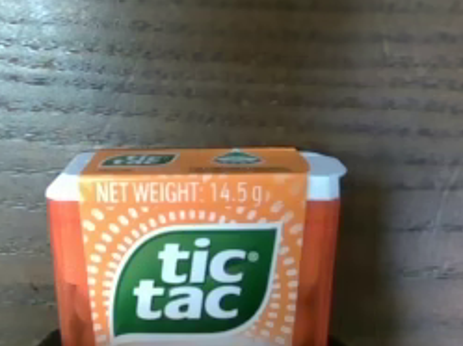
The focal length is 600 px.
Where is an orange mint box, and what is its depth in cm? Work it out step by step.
Position in the image: (192, 229)
Edges: (60, 316), (328, 316)
Size in the image = 328 − 60 = 268 px
Actual size ≈ 3.3 cm
Depth = focal length × actual size ÷ size in the image = 600 × 3.3 ÷ 268 = 7.4 cm
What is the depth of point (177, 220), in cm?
7.1
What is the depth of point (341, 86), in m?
0.090
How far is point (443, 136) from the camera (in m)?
0.092
